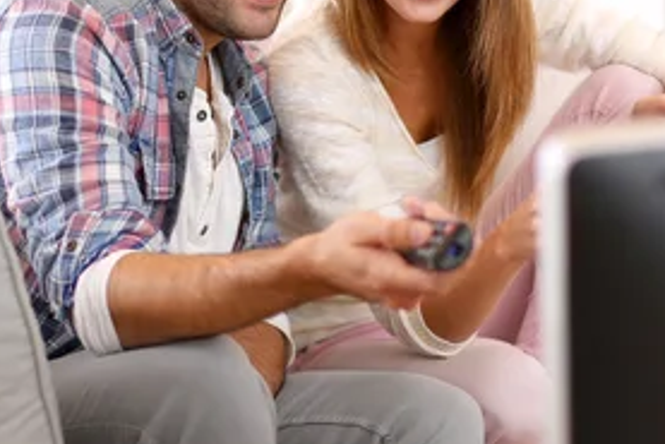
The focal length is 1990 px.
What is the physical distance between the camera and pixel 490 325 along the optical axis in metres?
2.43

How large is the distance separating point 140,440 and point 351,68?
646 millimetres

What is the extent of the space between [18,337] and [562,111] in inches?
37.9

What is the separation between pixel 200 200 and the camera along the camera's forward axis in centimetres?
215

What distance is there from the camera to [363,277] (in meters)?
1.64

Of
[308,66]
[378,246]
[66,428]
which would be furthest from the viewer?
[308,66]

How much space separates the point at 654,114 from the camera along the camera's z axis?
2.35m

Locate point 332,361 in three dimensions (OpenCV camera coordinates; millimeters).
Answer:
(0, 156, 2239)

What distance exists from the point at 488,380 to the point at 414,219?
66 cm

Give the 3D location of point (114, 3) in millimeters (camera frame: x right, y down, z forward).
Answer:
(-231, -231, 2121)

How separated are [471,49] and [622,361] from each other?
5.21 ft

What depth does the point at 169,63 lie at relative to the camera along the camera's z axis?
216cm

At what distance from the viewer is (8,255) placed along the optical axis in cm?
181

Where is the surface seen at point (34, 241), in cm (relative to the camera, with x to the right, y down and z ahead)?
(-29, 2, 197)

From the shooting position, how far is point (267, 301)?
1808mm

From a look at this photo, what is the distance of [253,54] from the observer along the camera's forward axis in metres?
2.30

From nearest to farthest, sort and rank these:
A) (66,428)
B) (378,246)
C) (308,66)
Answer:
(378,246), (66,428), (308,66)

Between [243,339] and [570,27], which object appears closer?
[243,339]

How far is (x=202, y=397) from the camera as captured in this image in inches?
72.2

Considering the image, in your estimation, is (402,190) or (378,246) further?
(402,190)

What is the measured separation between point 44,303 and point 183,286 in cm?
26

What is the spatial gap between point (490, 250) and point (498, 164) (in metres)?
0.48

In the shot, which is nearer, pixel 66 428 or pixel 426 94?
pixel 66 428
